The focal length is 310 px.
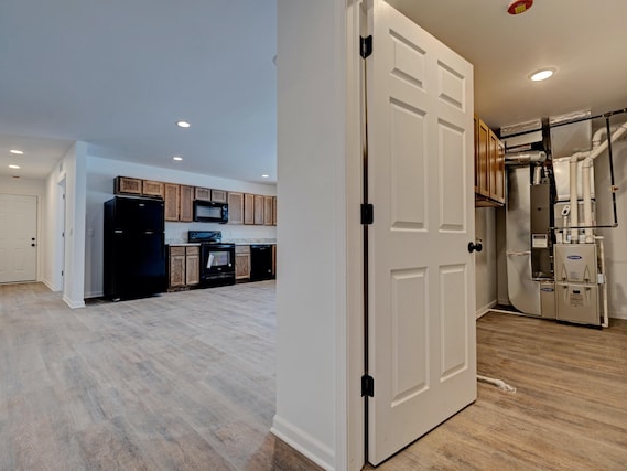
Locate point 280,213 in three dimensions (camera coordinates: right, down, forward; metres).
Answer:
(-0.17, -0.11, 1.55)

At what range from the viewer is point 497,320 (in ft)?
12.4

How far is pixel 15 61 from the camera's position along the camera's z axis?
2422 mm

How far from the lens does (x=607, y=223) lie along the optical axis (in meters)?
4.10

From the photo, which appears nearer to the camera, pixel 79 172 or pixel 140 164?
pixel 79 172

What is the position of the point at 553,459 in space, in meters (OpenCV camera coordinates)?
(1.04, 0.97, 1.38)

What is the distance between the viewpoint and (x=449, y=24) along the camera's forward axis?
2.11 m

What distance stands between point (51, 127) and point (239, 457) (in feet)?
14.7

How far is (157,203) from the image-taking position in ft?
17.4

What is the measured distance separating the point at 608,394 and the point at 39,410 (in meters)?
3.40

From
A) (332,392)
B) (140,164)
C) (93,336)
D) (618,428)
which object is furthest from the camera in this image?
(140,164)

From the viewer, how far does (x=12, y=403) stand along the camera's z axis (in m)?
1.82

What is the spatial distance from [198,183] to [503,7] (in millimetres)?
5973

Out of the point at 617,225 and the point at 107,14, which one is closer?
the point at 107,14

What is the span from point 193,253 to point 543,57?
5743 mm

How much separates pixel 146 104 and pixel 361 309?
325 centimetres

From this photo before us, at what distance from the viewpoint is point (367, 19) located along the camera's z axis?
53.2 inches

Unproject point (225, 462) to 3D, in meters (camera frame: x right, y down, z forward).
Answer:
(-0.38, 0.98, 1.34)

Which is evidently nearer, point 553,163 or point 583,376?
point 583,376

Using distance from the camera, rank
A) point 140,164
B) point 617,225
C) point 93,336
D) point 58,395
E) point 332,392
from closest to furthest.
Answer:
point 332,392, point 58,395, point 93,336, point 617,225, point 140,164

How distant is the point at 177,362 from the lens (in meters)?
2.46

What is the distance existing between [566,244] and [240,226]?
615 cm

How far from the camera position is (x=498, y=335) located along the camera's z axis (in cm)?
319
